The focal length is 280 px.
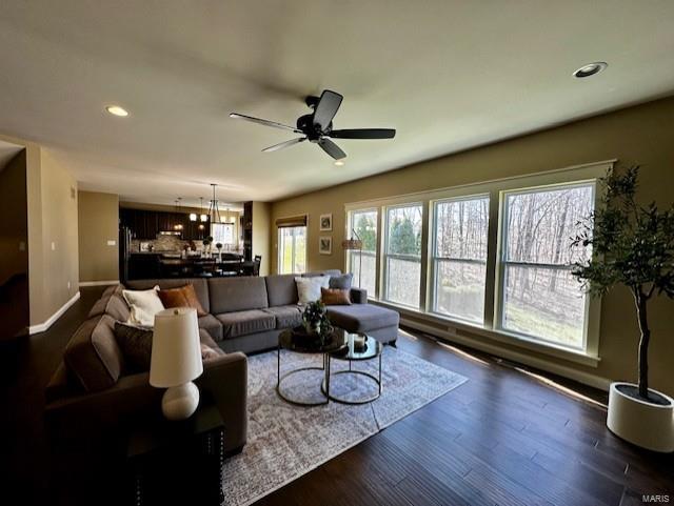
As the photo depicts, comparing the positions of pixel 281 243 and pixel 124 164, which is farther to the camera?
pixel 281 243

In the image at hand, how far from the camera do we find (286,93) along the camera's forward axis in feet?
7.94

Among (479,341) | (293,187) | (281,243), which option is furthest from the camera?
(281,243)

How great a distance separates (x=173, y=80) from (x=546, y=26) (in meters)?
2.64

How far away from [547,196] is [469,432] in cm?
270

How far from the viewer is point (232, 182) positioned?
620 cm

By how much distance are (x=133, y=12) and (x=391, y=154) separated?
10.4 feet

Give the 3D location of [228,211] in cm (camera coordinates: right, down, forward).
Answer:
(-453, -171, 1158)

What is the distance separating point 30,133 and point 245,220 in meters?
5.95

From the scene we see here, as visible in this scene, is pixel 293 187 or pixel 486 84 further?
pixel 293 187

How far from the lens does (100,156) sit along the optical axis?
436cm

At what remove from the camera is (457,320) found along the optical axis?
13.1 ft

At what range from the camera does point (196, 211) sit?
35.2ft

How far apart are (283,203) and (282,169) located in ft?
11.6

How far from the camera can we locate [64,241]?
516 cm

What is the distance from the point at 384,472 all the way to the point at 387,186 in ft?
14.2

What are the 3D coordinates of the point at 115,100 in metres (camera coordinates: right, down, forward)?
(-2.06, -1.42, 2.59)

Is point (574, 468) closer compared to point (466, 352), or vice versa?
point (574, 468)

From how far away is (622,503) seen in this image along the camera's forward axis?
1.56 metres

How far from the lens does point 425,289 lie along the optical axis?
443 centimetres

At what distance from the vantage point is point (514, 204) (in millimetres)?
3471

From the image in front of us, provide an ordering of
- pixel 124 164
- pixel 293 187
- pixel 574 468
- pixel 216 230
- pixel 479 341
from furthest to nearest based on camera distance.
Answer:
1. pixel 216 230
2. pixel 293 187
3. pixel 124 164
4. pixel 479 341
5. pixel 574 468

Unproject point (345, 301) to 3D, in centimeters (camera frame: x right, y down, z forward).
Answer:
(13, 72, 414)
